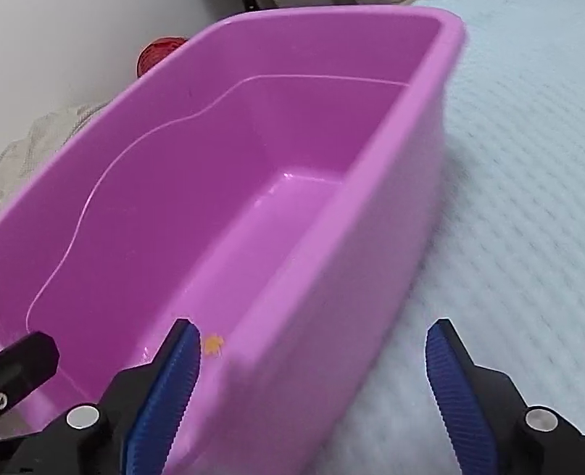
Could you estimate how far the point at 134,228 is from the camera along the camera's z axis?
1.224 feet

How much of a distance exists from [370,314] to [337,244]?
0.119 metres

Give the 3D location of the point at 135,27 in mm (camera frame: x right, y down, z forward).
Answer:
(-476, -623, 1173)

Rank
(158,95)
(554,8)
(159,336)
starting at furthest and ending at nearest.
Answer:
(554,8) → (159,336) → (158,95)

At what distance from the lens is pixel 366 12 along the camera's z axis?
0.318 m

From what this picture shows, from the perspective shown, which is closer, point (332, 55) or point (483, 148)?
point (332, 55)

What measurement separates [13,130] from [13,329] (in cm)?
103.2

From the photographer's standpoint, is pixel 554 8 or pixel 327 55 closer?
pixel 327 55

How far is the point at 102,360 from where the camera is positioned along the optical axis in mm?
361

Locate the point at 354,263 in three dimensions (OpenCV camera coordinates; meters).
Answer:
(0.031, 0.013, 0.222)

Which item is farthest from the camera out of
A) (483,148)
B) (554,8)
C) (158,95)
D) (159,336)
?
(554,8)

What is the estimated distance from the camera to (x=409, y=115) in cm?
21.1

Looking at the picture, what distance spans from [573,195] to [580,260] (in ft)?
0.253

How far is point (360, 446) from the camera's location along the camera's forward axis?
0.286 m

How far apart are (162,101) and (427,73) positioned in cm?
23.7

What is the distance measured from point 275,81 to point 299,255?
29.7 cm

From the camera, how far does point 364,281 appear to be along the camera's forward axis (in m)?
0.245

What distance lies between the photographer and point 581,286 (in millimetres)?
306

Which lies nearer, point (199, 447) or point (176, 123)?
point (199, 447)

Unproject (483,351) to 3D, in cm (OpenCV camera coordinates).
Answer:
(14.1, 8.6, 30.3)

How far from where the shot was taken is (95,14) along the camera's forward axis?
3.505ft

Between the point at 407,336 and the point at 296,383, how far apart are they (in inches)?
5.92

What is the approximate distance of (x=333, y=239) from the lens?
0.564 ft
